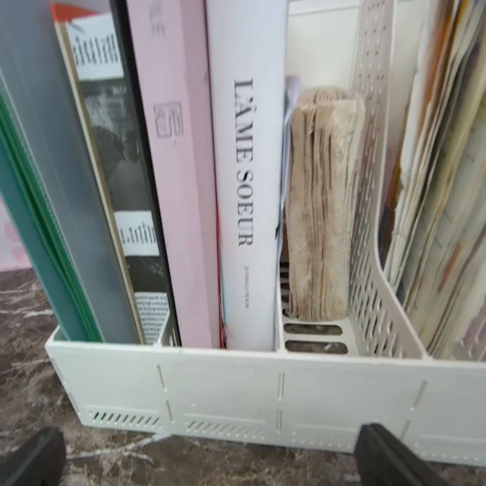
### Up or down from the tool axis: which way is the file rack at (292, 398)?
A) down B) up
A)

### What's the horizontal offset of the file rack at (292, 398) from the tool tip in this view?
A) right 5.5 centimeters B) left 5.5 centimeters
A)

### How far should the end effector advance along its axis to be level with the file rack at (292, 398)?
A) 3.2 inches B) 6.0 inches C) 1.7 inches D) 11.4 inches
A)

